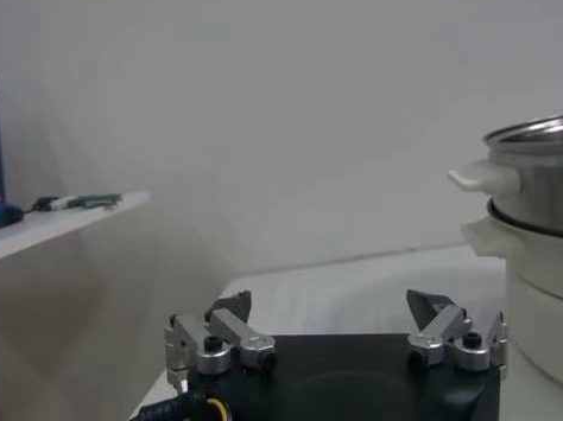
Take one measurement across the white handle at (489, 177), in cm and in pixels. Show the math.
Real size ≈ 5.9 cm
Endpoints: (449, 177), (518, 177)
Size in pixels = 518 - 449 = 69 px
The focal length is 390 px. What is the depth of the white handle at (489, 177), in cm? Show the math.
Depth = focal length * real size / size in pixels = 390 * 5.9 / 69 = 33.3 cm
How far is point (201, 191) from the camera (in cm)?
75.5
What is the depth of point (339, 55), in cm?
68.0
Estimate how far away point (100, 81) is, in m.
0.728
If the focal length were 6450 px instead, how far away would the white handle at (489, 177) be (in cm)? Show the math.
Depth = focal length * real size / size in pixels = 6450 * 5.9 / 69 = 551.5 cm
